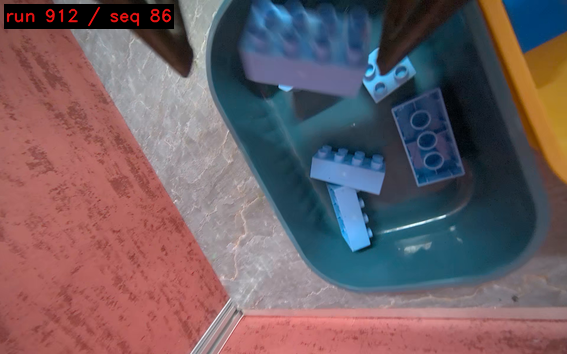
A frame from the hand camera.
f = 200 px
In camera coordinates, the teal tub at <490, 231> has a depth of 13.9 cm.
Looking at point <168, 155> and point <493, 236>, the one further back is point <168, 155>.
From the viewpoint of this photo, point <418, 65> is 15.4 cm away.
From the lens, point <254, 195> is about 28.4 cm away.
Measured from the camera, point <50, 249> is 28.7 cm away.
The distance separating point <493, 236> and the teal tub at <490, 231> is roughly 0.4 cm.
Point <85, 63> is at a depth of 39.5 cm.
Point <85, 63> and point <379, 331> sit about 67.4 cm from each other.
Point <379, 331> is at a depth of 26.7 cm.
